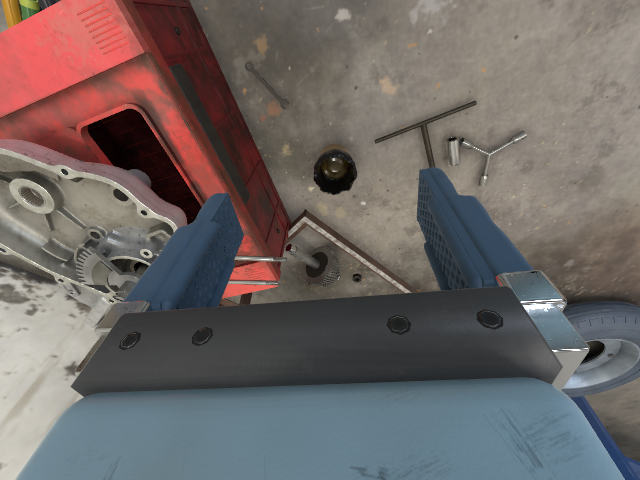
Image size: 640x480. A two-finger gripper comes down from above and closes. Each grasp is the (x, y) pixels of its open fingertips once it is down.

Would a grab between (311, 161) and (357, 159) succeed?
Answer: Yes

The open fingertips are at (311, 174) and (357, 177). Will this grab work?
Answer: Yes

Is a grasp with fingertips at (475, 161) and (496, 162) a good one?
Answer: Yes

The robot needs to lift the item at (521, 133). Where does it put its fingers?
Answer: [[452, 169], [475, 133]]

